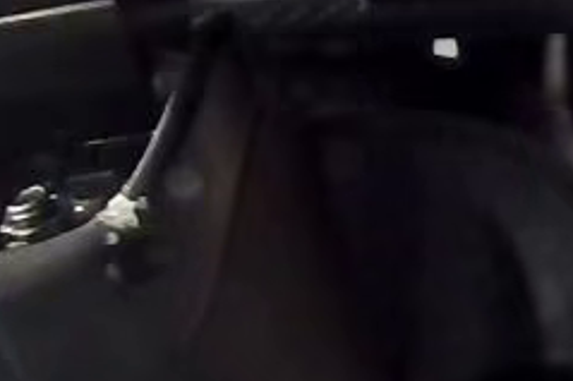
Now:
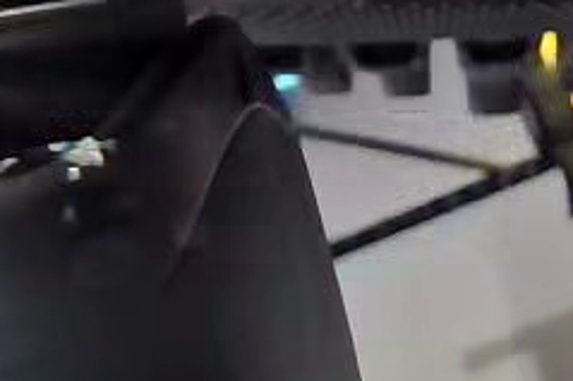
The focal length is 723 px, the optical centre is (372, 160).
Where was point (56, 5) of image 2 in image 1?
moved
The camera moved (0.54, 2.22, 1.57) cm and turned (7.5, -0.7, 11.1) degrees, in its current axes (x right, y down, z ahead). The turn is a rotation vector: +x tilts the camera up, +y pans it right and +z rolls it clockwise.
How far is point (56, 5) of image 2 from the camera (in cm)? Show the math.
Match in image 1: it moved, so can't triangulate
Depth ≈ 6.5 cm
